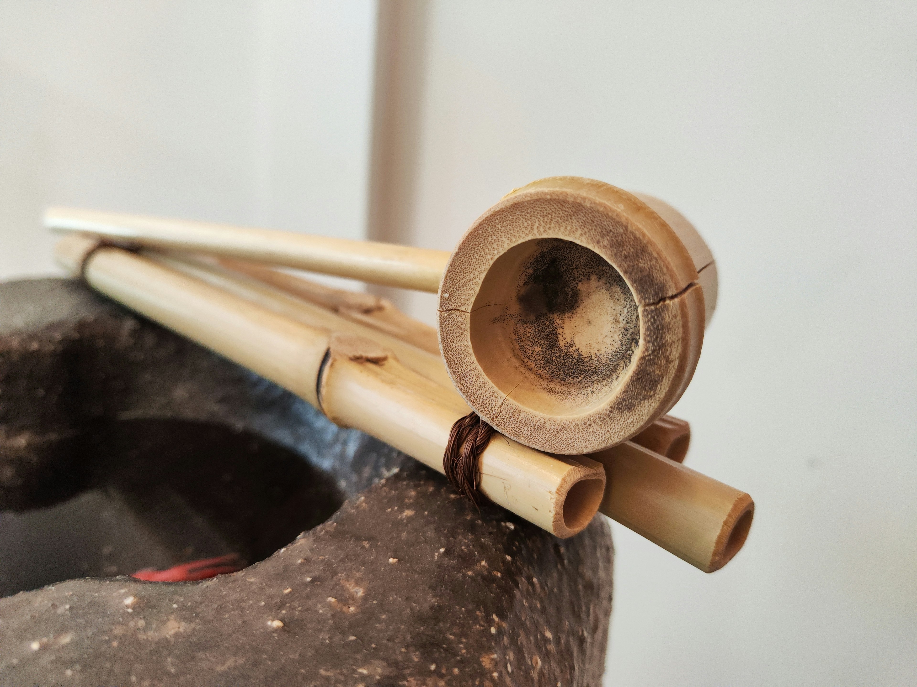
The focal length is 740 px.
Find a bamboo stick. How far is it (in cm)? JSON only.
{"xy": [627, 470], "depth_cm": 17.6}
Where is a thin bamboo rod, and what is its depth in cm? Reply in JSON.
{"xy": [339, 382], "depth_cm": 20.0}
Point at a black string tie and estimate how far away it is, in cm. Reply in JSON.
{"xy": [467, 455], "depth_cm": 17.2}
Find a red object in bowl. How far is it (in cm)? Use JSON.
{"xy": [193, 570], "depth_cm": 21.9}
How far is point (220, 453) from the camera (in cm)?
26.6
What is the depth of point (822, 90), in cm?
27.2
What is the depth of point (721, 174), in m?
0.303
